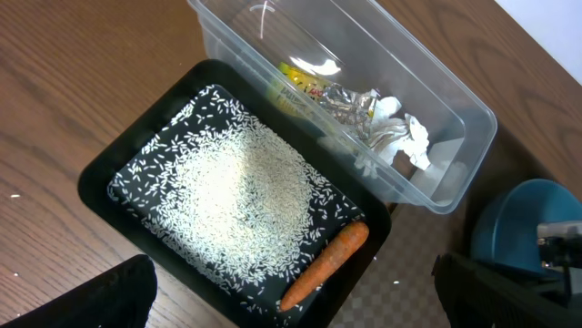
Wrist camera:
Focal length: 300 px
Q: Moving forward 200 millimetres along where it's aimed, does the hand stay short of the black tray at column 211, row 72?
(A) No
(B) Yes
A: B
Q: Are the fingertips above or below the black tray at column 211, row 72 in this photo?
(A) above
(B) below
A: B
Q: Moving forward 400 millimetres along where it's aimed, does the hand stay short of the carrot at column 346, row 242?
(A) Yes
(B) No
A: B
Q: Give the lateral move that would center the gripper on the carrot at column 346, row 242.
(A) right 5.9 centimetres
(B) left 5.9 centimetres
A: A
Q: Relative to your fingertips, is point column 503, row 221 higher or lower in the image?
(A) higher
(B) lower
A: A
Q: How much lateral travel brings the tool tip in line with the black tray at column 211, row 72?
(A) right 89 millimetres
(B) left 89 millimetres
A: B
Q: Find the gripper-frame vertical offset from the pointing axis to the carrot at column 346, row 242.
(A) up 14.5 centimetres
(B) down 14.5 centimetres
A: B
